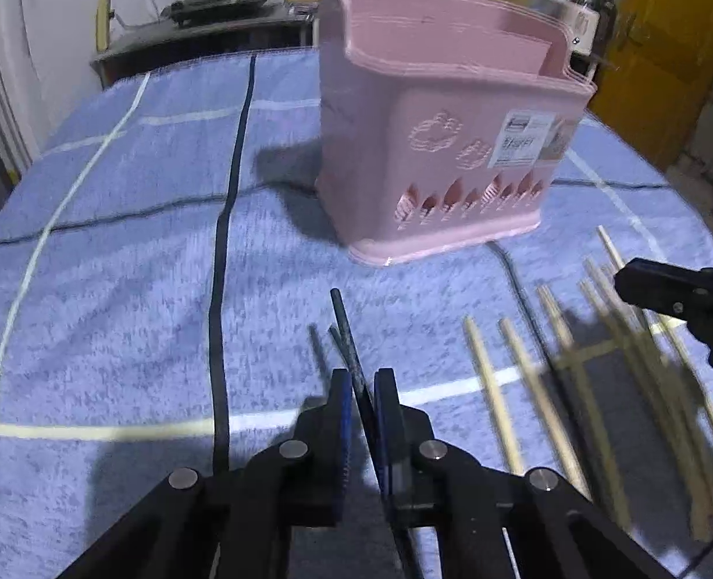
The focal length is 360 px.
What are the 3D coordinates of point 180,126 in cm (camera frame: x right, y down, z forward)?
(-17.2, -15.8, 29.1)

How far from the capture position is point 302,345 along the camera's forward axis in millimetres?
163

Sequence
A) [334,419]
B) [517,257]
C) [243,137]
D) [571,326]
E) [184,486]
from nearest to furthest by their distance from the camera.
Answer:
[184,486] < [334,419] < [571,326] < [517,257] < [243,137]

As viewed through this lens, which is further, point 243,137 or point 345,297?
point 243,137

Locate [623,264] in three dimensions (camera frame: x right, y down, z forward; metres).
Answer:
(0.198, -0.019, 0.211)

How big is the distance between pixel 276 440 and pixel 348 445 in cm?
6.4

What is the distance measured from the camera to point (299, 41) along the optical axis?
88.2cm

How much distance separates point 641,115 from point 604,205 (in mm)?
1565

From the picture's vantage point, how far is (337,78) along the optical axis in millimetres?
153

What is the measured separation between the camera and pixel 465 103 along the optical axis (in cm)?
13.5

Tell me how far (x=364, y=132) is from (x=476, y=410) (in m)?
0.133

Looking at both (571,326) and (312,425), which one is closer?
(312,425)

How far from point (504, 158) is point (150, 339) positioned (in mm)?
206

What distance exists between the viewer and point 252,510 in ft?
0.190

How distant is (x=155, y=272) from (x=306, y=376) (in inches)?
4.20

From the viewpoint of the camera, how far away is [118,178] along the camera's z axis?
0.240 meters

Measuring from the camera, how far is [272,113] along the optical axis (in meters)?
0.307

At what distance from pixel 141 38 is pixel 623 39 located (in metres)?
1.738

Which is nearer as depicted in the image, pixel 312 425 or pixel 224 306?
pixel 312 425

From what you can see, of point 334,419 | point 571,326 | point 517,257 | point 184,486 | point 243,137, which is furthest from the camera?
point 243,137

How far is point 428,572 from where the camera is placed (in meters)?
0.104

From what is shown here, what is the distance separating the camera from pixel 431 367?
0.527 feet

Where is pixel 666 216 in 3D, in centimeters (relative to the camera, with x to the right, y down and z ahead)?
(32.3, -7.6, 26.2)
